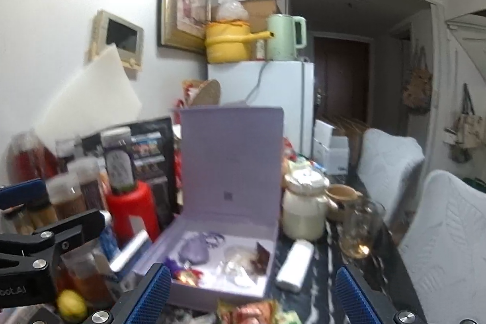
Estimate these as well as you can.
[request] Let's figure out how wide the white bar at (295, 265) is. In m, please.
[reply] ~0.048m
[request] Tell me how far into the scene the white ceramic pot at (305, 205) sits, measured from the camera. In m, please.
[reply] ~0.491m
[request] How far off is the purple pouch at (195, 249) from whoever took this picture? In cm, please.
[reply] ~47.5cm
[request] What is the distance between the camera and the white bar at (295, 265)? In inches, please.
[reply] ~17.5in
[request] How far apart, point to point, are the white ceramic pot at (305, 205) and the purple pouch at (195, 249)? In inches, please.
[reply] ~9.4in
